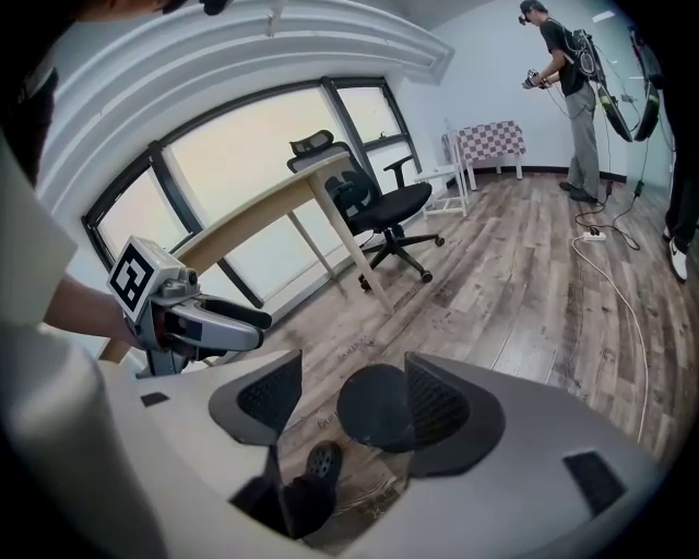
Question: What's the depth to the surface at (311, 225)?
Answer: 153 cm

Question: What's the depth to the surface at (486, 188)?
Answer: 158 cm

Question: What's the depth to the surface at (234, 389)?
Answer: 4 cm

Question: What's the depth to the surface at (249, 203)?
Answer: 38 cm

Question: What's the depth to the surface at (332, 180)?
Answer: 104 cm

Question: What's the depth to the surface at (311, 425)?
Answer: 52 cm

